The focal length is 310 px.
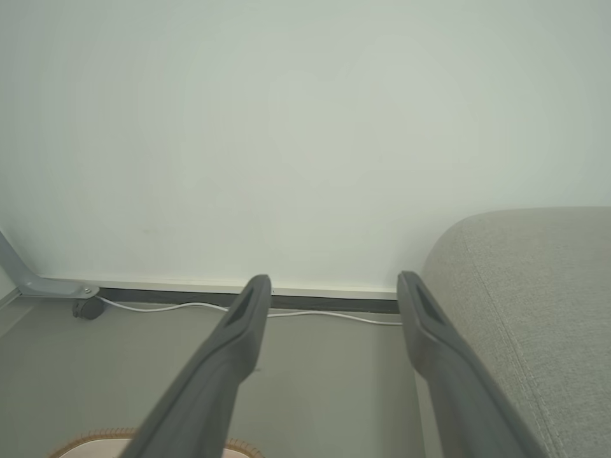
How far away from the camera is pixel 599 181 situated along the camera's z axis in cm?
50.8

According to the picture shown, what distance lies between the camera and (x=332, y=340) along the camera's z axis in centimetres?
68.3

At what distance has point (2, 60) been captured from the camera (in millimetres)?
582

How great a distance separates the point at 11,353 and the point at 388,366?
85.9 centimetres

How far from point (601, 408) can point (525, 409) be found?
1.73 inches

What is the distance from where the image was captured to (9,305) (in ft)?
2.651

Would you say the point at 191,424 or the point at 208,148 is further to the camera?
the point at 208,148

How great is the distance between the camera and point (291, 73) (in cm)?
51.7

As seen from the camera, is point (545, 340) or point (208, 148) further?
point (208, 148)

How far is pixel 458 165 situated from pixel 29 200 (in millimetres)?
904

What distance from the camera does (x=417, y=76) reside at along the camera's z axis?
0.485m

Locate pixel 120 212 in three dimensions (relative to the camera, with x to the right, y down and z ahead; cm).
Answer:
(-40.2, -3.4, 71.8)

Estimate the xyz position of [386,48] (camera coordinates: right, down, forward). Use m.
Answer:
(0.120, -0.266, 0.476)

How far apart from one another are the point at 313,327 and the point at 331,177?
352 mm

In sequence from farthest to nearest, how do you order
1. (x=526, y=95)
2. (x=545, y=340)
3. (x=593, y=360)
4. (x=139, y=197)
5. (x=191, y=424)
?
(x=139, y=197) > (x=526, y=95) > (x=545, y=340) > (x=593, y=360) > (x=191, y=424)

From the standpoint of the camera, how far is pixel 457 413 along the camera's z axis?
59mm

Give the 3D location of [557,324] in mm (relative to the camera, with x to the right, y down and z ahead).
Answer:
(201, 76, 230)

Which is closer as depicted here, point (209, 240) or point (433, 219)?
point (433, 219)

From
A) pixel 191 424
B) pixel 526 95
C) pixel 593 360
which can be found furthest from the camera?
pixel 526 95

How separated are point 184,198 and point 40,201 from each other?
347 millimetres

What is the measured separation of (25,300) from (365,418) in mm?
921

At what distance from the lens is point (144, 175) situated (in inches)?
25.96

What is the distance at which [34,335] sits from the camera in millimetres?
775
